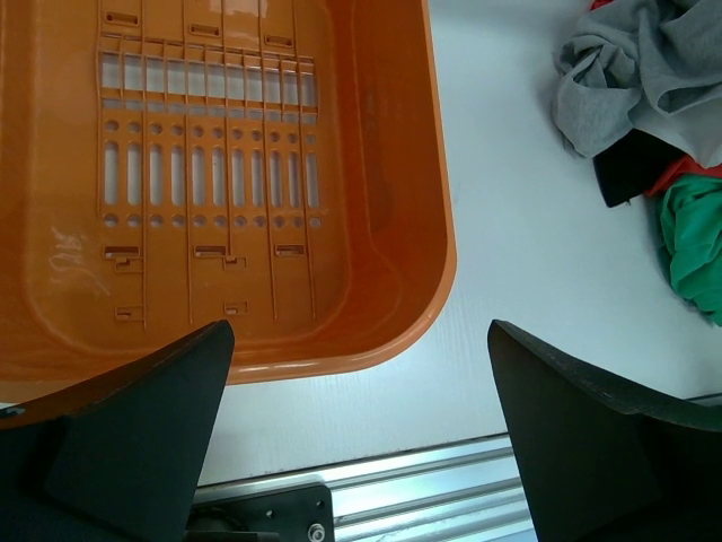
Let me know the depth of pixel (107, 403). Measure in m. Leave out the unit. 0.080
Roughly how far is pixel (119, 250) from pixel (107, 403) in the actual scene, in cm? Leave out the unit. 28.7
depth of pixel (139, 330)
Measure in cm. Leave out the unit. 32.3
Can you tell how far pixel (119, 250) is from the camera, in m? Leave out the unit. 0.329
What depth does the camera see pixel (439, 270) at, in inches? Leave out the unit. 10.0
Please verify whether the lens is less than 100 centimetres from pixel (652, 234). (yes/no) Yes.
